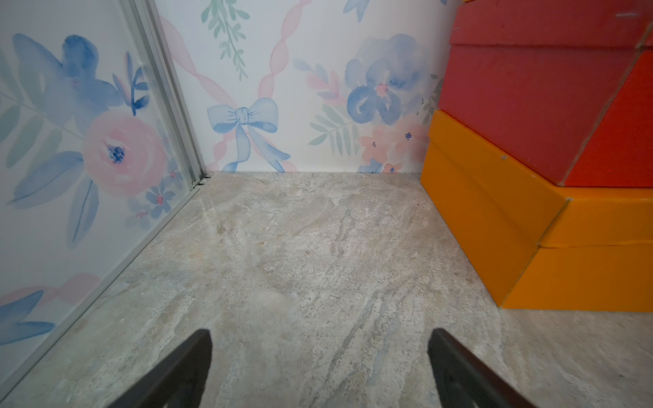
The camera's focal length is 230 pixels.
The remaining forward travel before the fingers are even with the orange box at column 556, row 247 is 80 millimeters.
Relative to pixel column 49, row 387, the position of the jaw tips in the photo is higher.
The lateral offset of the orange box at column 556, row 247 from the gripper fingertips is 179 millimeters right.
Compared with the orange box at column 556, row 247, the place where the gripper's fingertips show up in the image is lower.
